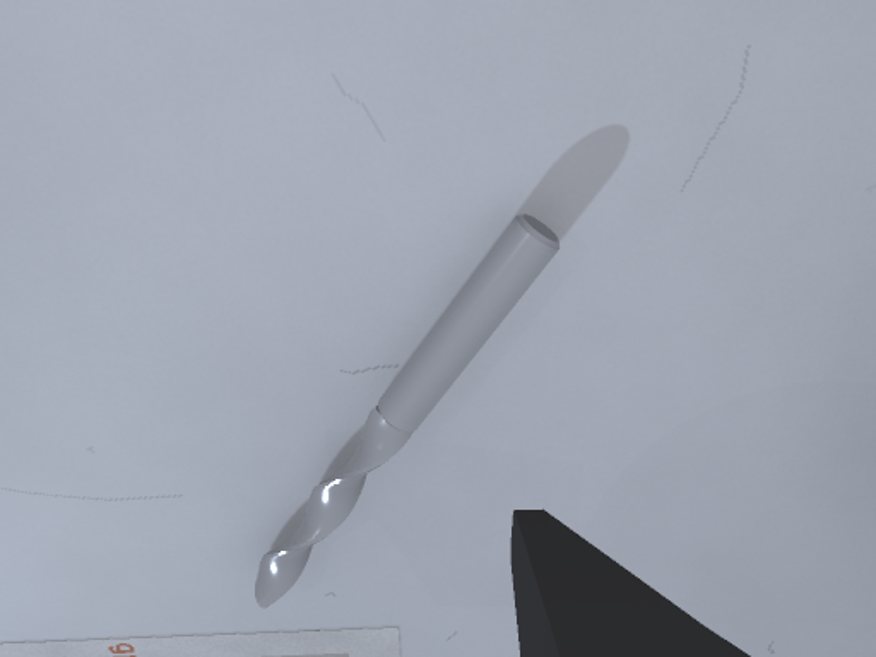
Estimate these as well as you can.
- What is the two-direction offset between the gripper axis and the point at (x=387, y=630)?
A) right 1.6 cm, up 8.2 cm
B) right 1.6 cm, down 8.2 cm
- B)
- What is the two-direction offset between the gripper axis and the point at (x=134, y=5)?
A) left 1.7 cm, up 5.9 cm
B) left 1.7 cm, down 5.9 cm
- A)
- In this wrist-cam shot, is the drill bit @ (x=416, y=390) on the left or the right side of the fingers?
A) right
B) left
- A)
- Is the point at (x=852, y=416) at a distance of less than 20 cm from the tips of the gripper fingers?
A) No
B) Yes
- B)
- How far forward along the gripper's pointing direction does the point at (x=134, y=5) sit relative to the gripper's fingertips?
A) 2.7 cm
B) 1.5 cm
C) 4.8 cm
D) 0.8 cm
- C)
